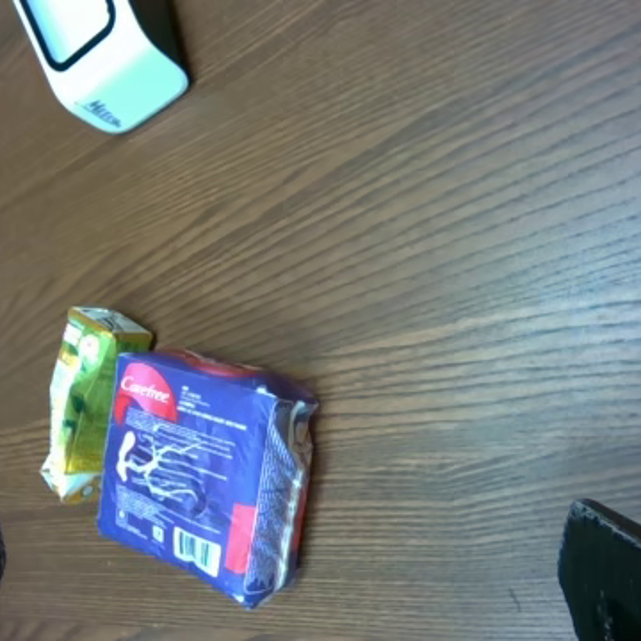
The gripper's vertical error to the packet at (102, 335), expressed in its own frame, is 10.6 cm down.
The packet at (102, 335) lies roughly 32.9 cm from the fingertips.
